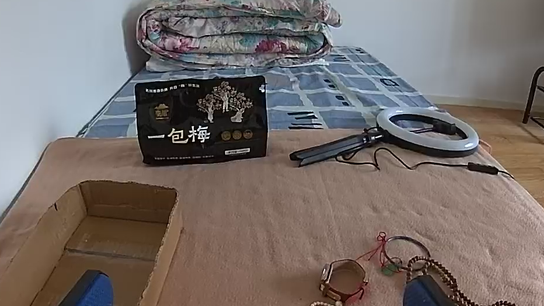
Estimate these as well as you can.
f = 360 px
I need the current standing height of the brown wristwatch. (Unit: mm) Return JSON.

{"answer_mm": 20}

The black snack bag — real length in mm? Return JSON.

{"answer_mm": 235}

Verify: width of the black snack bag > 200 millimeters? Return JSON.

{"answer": false}

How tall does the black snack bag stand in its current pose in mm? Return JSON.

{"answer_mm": 142}

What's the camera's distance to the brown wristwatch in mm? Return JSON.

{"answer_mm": 413}

